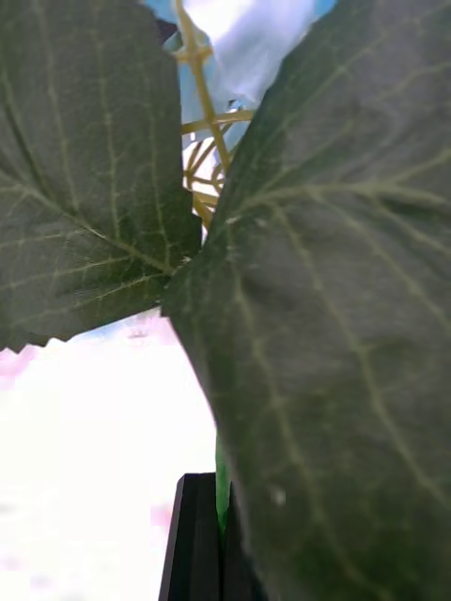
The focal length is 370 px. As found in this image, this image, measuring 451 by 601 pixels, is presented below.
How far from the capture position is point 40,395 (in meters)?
0.36

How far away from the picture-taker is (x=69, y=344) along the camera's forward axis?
0.38 metres

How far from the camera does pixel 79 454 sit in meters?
0.34

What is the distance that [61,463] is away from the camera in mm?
340

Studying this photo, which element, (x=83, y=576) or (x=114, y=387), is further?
(x=114, y=387)

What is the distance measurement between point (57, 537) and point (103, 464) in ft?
0.22

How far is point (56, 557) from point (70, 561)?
11 millimetres

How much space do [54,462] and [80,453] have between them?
0.03 meters

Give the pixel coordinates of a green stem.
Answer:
[222,488]

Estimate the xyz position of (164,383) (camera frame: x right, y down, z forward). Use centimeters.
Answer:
(-5.6, 8.0, 35.3)

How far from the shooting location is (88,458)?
0.34m

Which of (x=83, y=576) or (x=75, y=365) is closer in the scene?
(x=83, y=576)

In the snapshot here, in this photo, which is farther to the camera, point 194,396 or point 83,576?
point 194,396

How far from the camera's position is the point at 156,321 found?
37.3cm

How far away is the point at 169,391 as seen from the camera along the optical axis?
0.35m

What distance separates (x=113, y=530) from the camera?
1.034ft

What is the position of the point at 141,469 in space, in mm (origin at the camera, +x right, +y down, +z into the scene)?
(-74, 153, 332)

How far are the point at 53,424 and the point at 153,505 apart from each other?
123 millimetres
